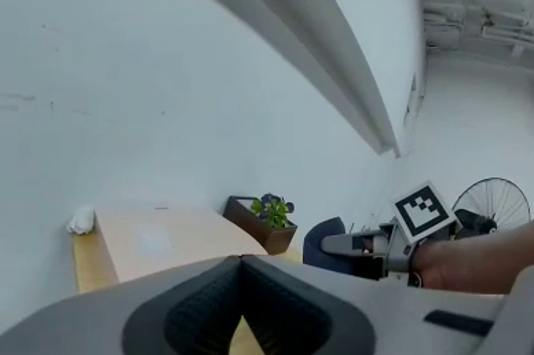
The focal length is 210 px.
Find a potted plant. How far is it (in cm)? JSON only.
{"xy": [263, 219], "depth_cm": 56.4}
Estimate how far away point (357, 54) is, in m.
0.673
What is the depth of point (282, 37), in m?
0.593
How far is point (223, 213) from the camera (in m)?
0.670
